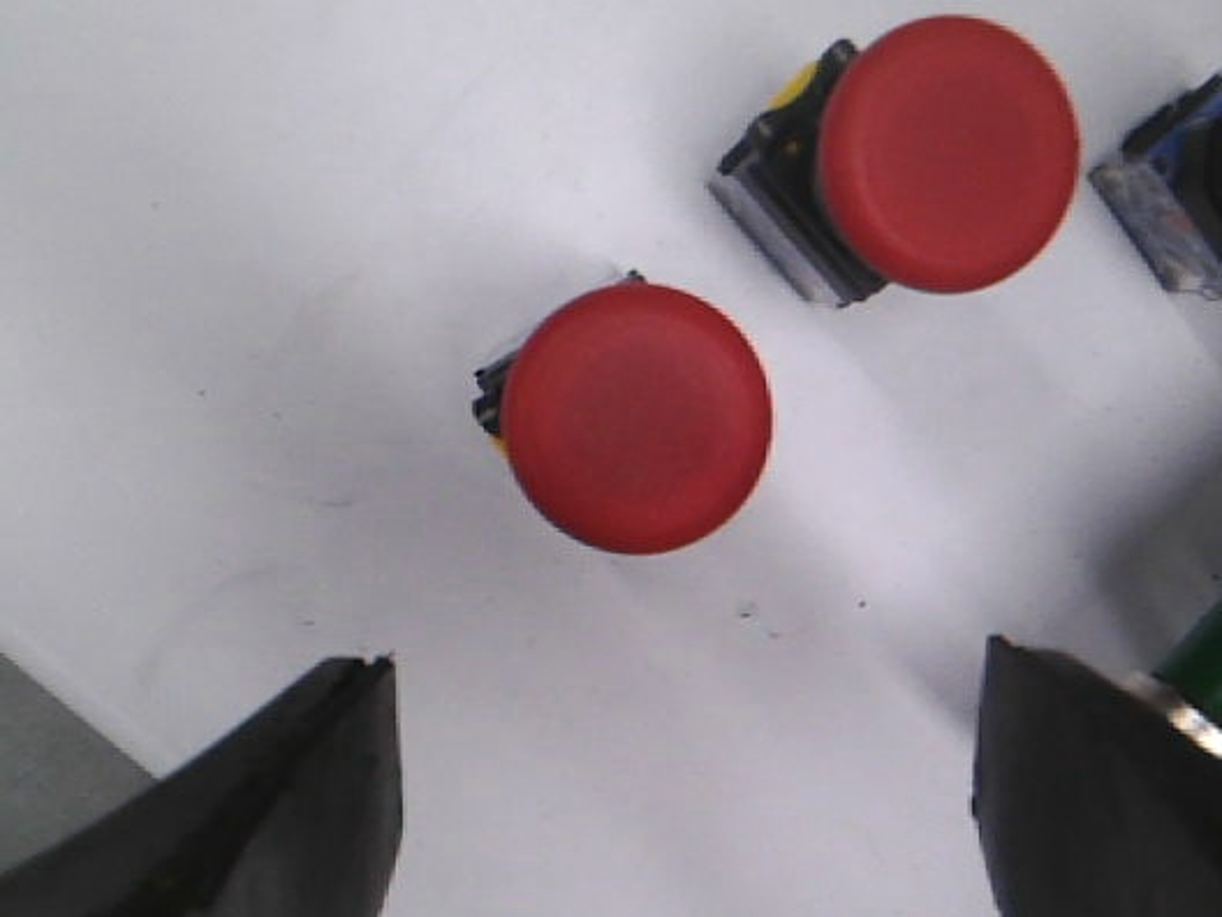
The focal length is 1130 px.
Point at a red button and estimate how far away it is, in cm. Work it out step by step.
Position in the image: (950, 142)
Edge pixels: (948, 17), (948, 290)
Apparent size = 290 - 17 = 273 px
True size ~ 3.7 cm
Distance from the camera = focal length * true size / apparent size = 1130 * 3.7 / 273 = 15.3 cm
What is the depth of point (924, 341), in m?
0.24
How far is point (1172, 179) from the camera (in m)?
0.22
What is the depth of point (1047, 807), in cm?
10.4
